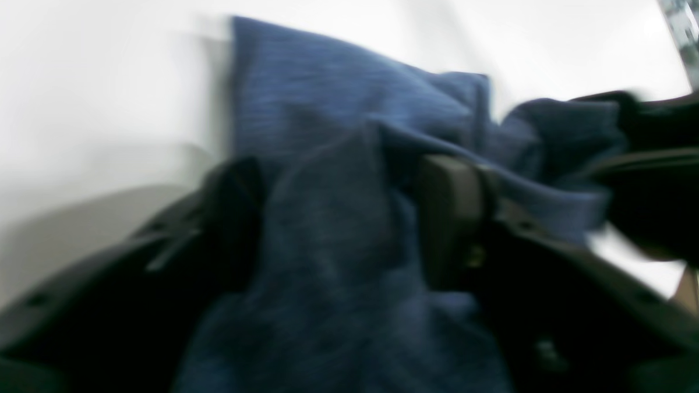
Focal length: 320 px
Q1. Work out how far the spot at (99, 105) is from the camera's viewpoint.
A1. around 113 mm

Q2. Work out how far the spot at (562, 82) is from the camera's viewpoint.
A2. around 280 mm

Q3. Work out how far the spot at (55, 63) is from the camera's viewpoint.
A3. around 108 mm

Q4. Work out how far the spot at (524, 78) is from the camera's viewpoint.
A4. around 251 mm

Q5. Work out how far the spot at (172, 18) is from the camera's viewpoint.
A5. around 129 mm

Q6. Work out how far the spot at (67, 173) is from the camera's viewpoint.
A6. around 106 mm

